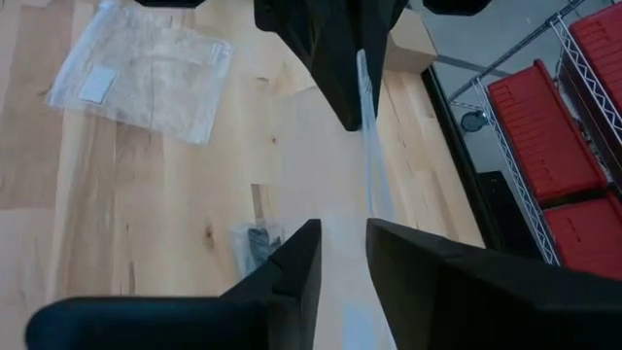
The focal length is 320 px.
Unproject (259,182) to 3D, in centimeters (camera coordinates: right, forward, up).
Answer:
(-6.1, 36.5, -0.7)

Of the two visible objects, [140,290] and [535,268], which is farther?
[140,290]

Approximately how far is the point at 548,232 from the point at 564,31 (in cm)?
71.8

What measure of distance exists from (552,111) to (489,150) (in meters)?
0.665

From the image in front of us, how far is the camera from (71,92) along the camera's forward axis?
31.5 cm

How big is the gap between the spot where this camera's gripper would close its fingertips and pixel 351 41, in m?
0.069

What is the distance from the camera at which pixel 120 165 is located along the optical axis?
0.308 m

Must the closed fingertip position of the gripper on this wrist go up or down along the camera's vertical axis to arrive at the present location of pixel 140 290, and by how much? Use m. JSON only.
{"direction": "down", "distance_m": 0.081}

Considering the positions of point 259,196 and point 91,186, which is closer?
point 91,186

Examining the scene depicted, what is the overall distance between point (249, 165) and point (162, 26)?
0.212m

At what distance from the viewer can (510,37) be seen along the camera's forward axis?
8.980 ft

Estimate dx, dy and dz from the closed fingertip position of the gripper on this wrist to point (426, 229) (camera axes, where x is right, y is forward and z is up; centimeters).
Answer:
(15.0, 33.7, -5.8)

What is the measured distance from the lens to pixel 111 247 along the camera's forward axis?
0.908 ft

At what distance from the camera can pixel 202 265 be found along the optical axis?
0.303 meters

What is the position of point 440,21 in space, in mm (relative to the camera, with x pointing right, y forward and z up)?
(963, 2350, 1159)

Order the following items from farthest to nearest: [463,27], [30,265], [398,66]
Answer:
[463,27], [398,66], [30,265]

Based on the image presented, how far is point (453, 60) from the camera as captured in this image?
2.188 meters

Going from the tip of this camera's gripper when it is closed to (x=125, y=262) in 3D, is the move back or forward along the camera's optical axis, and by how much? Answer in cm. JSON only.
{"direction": "forward", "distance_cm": 16.8}

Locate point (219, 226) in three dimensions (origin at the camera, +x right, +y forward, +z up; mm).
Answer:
(-97, 325, -52)

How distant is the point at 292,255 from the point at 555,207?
4.630 feet

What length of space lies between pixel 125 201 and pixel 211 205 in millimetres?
79

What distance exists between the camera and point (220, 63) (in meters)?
0.409

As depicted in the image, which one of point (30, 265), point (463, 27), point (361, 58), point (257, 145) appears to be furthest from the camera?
point (463, 27)

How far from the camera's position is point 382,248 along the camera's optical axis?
87 millimetres

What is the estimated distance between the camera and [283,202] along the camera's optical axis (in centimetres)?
36.8

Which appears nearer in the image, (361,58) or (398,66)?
(361,58)

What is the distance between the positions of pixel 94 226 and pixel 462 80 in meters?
2.316
